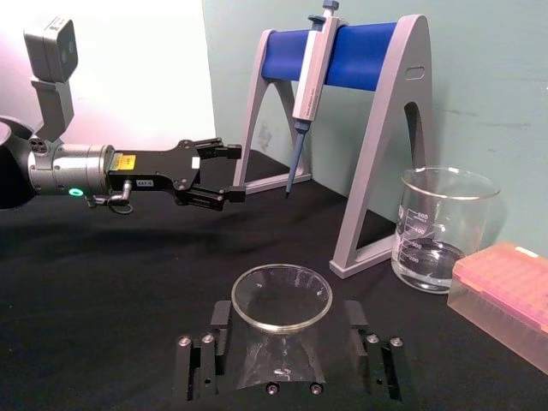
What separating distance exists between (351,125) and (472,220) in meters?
0.274

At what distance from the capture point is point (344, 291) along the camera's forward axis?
0.372 meters

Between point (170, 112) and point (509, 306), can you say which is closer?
point (509, 306)

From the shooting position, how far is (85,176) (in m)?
0.350

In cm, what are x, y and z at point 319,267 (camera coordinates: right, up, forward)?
(5.8, -7.5, 40.9)

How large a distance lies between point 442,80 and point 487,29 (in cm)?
6.6

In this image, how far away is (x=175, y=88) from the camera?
3.295 ft

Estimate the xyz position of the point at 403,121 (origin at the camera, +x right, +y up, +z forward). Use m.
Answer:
(0.177, 0.114, 0.452)

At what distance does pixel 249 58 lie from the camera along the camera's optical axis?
2.590 feet

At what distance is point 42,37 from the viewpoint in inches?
9.98

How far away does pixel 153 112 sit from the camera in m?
1.006

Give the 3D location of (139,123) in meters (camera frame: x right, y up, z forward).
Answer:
(-0.394, 0.245, 1.003)

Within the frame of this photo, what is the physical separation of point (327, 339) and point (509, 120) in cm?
28.8

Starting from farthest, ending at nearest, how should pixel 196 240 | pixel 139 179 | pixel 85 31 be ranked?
1. pixel 85 31
2. pixel 196 240
3. pixel 139 179

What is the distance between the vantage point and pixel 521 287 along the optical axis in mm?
293

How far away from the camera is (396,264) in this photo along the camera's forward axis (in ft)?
1.263

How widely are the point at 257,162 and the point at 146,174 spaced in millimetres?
438

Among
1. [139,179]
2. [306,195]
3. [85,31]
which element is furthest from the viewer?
[85,31]

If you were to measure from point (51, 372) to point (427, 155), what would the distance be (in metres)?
0.434

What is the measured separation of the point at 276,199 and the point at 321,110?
18.0 cm

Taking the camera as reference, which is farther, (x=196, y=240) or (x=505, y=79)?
(x=196, y=240)

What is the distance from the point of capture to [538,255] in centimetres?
33.3

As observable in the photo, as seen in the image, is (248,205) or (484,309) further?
(248,205)
